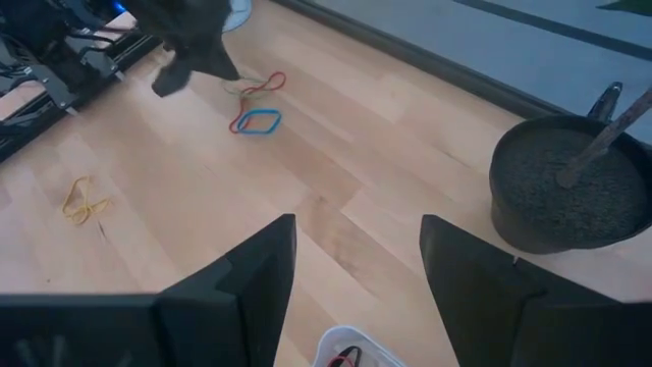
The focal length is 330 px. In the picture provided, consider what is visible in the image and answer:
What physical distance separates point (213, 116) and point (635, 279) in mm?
550

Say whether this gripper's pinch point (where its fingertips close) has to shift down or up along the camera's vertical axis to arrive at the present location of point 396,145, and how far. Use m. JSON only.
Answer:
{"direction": "up", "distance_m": 0.064}

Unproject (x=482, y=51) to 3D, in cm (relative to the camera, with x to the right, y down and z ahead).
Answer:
(79.5, -64.6, 163.9)

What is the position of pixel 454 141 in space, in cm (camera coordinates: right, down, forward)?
(16.5, -4.9, 41.3)

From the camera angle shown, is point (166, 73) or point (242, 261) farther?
point (166, 73)

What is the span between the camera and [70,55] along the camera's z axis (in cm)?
56.9

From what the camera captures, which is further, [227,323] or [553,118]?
[553,118]

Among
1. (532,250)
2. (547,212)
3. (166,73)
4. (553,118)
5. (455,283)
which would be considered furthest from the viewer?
(166,73)

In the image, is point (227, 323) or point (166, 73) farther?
point (166, 73)

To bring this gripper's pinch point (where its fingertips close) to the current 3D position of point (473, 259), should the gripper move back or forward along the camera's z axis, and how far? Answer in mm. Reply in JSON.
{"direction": "back", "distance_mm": 35}

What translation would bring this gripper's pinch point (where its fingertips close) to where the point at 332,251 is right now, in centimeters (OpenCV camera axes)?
(-0.1, 6.3, 26.6)

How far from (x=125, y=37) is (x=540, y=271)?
0.800 metres

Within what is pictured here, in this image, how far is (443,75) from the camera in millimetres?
461

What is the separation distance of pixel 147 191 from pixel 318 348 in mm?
330

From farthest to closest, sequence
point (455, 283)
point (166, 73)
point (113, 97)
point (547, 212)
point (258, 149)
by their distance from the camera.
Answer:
point (113, 97) > point (258, 149) > point (166, 73) > point (547, 212) > point (455, 283)

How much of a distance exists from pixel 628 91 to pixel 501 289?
1.782 m

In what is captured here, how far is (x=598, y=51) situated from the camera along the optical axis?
1484mm

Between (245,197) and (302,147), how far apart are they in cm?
10.3

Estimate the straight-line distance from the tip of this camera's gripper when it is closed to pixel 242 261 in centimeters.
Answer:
4.6

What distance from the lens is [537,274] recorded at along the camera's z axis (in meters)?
0.067

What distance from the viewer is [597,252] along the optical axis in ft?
1.049

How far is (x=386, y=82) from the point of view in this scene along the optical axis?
48.4cm

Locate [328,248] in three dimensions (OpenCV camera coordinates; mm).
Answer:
(5, 78, 377)

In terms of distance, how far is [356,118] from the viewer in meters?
0.462

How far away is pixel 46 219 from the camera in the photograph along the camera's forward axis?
0.488 m

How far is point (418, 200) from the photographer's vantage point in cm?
38.4

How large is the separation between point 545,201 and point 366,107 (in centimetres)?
26.5
